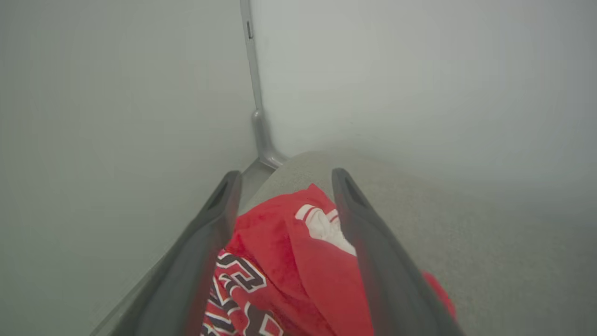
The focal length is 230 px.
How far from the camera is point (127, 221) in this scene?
450 mm

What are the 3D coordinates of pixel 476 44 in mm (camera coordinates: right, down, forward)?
(284, -184, 343)

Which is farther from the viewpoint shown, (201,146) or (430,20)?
(201,146)

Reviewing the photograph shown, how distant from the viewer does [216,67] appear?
0.48 meters

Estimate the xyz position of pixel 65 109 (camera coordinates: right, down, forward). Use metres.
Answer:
(-0.322, -0.072, 0.302)

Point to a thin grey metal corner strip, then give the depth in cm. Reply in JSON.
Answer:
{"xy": [255, 80], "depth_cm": 59.5}

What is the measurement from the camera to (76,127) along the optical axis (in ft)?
1.05

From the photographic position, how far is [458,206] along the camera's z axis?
314mm

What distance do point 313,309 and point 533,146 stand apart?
0.47 metres

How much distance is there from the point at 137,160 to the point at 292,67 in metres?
0.40

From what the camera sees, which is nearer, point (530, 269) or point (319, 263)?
point (319, 263)

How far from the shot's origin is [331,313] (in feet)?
0.56

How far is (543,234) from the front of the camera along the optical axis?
0.922ft

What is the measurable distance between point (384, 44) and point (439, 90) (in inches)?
5.27

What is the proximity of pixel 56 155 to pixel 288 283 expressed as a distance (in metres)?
0.38

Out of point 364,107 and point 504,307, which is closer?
point 504,307

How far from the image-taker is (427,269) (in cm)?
24.4

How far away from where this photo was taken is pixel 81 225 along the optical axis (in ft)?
1.24
